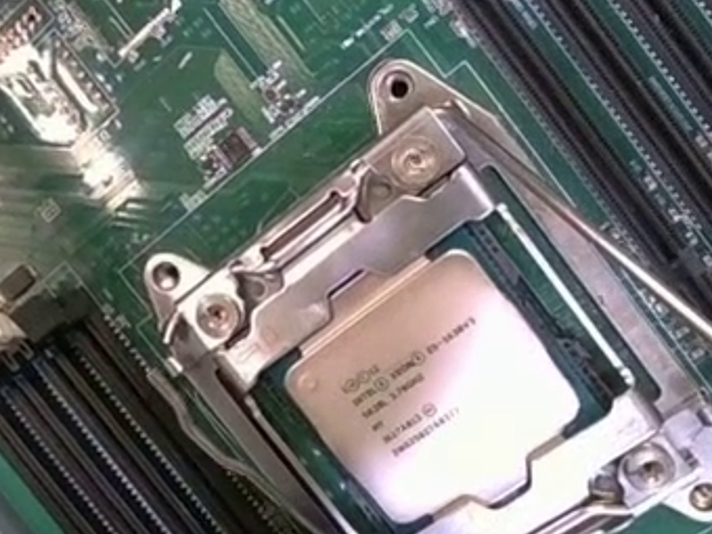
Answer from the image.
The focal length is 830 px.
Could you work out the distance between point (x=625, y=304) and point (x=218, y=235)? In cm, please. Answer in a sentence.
As the crow flies, point (x=625, y=304) to point (x=218, y=235) is 7.5 cm.
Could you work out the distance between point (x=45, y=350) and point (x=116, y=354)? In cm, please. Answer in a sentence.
As the crow flies, point (x=45, y=350) to point (x=116, y=354) is 1.5 cm.
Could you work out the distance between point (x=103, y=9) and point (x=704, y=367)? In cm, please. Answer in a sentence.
As the crow flies, point (x=103, y=9) to point (x=704, y=367) is 12.8 cm.
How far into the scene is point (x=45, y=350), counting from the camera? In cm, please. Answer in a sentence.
From the viewpoint of this photo, point (x=45, y=350) is 15.8 cm away.
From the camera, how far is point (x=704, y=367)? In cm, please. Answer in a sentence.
In camera coordinates, point (x=704, y=367) has a depth of 15.4 cm.
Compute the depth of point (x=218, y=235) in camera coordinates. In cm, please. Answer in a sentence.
In this image, the depth of point (x=218, y=235) is roughly 15.9 cm.
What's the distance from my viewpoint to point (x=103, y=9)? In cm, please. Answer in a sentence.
The camera sees point (x=103, y=9) at a depth of 15.5 cm.
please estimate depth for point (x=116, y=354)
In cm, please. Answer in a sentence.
Point (x=116, y=354) lies at roughly 15.9 cm from the camera.
